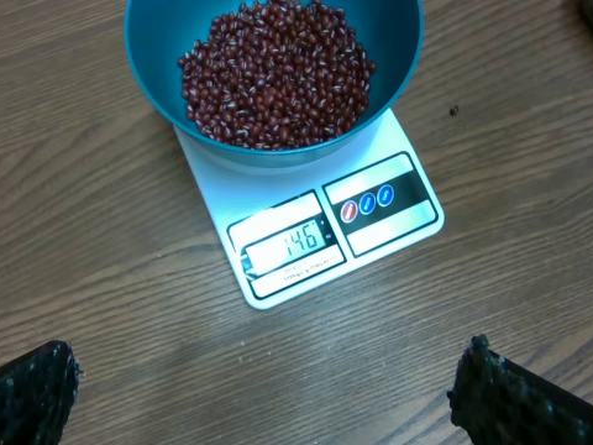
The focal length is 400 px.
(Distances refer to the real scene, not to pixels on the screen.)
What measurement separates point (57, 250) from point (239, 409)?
0.577 feet

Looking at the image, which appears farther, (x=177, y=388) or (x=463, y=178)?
(x=463, y=178)

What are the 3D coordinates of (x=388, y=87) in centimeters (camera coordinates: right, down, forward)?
(5.6, -8.3, 25.0)

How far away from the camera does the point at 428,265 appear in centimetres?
29.7

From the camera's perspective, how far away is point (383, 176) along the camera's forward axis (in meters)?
0.290

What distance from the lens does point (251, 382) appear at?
27.2 cm

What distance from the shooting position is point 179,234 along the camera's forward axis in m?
0.294

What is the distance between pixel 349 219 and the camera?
0.933ft

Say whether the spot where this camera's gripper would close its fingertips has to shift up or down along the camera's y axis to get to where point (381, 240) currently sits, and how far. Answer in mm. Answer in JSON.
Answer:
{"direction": "up", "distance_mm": 21}

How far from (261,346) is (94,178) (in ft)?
0.592

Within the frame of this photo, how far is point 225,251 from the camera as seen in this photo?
0.275 metres

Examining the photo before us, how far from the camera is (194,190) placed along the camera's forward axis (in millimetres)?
303

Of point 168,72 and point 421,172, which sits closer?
point 168,72

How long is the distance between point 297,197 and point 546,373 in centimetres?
20.9

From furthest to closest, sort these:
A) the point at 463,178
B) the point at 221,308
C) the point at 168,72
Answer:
the point at 463,178 > the point at 221,308 > the point at 168,72

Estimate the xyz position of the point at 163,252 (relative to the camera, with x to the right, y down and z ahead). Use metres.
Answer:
(-0.098, 0.022, 0.290)

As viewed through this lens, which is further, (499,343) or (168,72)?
(499,343)

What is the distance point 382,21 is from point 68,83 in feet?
0.828

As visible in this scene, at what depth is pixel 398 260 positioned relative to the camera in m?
0.297

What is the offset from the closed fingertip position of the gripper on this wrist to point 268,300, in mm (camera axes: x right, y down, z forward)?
(-12, 19, 177)

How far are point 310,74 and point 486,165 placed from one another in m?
0.155

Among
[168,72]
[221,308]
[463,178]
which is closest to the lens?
[168,72]

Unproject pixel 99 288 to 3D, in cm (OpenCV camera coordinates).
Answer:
(-14.3, 4.8, 28.2)

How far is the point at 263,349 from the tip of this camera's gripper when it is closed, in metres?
0.191

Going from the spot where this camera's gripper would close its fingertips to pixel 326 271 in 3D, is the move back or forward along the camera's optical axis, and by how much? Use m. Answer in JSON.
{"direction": "forward", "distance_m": 0.183}

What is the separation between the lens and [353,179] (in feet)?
0.946
